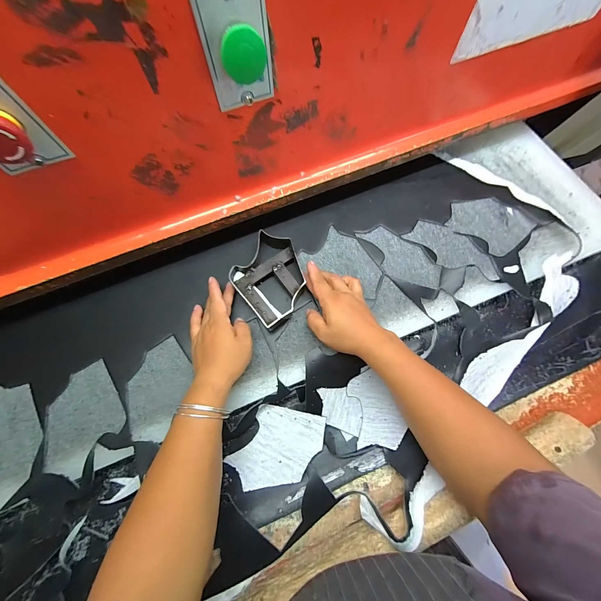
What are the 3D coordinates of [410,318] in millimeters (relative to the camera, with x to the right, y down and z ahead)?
(172, 28, 401)

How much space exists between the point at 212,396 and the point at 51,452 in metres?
0.237

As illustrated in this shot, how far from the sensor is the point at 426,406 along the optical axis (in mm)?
301

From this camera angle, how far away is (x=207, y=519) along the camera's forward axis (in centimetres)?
26.2

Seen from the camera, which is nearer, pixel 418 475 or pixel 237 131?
pixel 237 131

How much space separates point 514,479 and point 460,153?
534 millimetres

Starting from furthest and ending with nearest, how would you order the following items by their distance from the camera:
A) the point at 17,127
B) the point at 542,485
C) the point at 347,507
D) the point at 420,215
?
the point at 420,215
the point at 347,507
the point at 542,485
the point at 17,127

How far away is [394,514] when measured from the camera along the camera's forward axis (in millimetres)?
315

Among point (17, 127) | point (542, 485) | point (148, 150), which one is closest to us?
point (17, 127)

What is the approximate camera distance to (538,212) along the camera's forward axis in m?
0.452

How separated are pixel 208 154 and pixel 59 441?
1.374ft

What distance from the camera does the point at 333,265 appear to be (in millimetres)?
431

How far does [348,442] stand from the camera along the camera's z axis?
14.37 inches

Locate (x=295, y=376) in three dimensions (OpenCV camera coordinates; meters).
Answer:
(-0.007, 0.110, 0.373)

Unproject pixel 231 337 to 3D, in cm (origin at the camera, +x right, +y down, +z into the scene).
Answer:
(-9.0, 4.8, 33.3)

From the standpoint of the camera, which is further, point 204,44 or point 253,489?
point 253,489

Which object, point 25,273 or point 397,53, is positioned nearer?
point 397,53

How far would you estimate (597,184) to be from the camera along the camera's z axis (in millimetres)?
1238

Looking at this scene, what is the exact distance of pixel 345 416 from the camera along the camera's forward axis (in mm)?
377

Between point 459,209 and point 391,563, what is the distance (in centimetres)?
50.8

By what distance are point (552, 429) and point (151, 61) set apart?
0.609 meters

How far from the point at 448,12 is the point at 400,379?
41.5 cm

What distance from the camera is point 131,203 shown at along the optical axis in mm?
321
